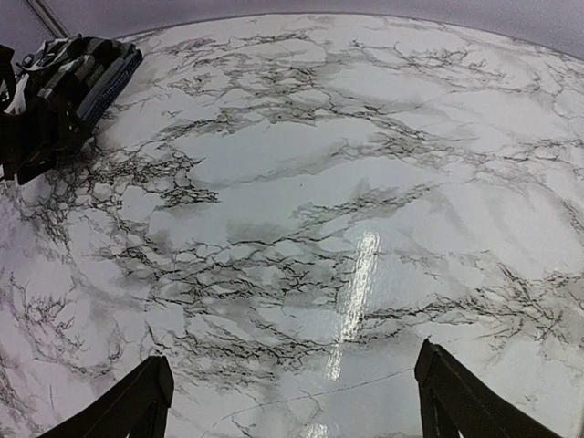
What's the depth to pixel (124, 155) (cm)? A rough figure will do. around 35 centimetres
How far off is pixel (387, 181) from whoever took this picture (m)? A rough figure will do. around 0.26 metres
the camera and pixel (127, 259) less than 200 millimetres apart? nope
